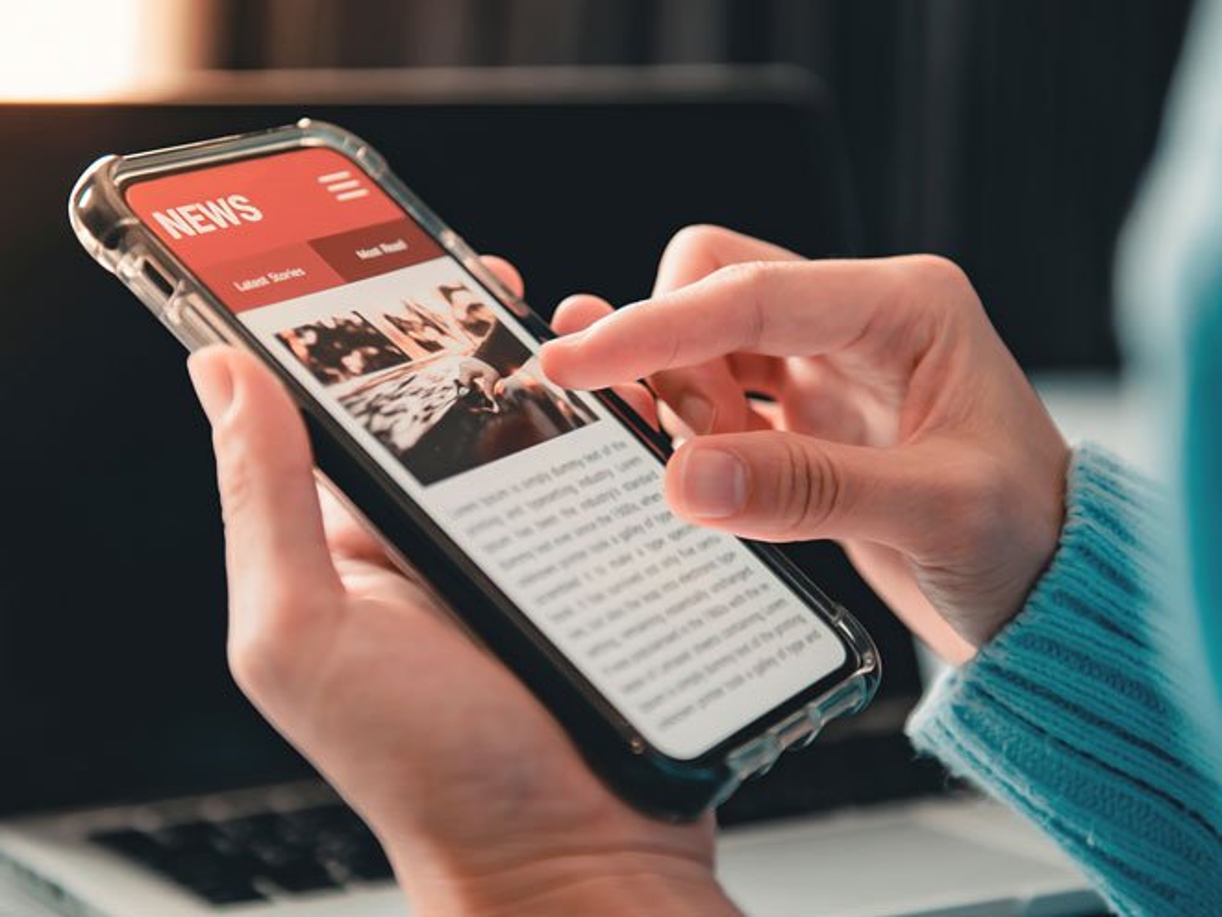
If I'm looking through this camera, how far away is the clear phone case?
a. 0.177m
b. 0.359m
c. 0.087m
b
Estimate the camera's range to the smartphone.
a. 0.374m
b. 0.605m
a
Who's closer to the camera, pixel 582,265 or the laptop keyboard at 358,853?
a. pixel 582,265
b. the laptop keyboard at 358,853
b
